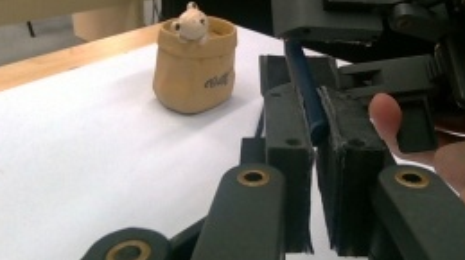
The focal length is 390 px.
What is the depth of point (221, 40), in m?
0.37
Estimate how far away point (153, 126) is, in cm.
36.0
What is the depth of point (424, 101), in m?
0.18
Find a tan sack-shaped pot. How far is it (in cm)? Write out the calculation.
Pixel: (194, 76)
Edges: (156, 62), (233, 66)
Size in the image = sqrt((233 - 156)^2 + (66 - 62)^2) = 77 px
Real size: about 7.4 cm
Depth = focal length * real size / size in the image = 390 * 7.4 / 77 = 37.5 cm
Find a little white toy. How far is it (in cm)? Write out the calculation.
Pixel: (191, 26)
Edges: (181, 15), (205, 39)
Size in the image = sqrt((205 - 181)^2 + (39 - 15)^2) = 34 px
Real size: about 2.9 cm
Depth = focal length * real size / size in the image = 390 * 2.9 / 34 = 33.3 cm
